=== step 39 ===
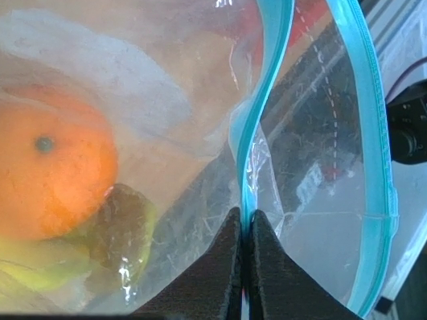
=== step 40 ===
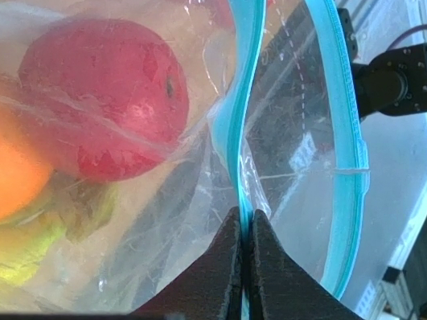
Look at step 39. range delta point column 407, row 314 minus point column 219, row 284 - 3540 mm
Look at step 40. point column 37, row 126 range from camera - 262 mm
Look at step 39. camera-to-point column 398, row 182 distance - 821 mm
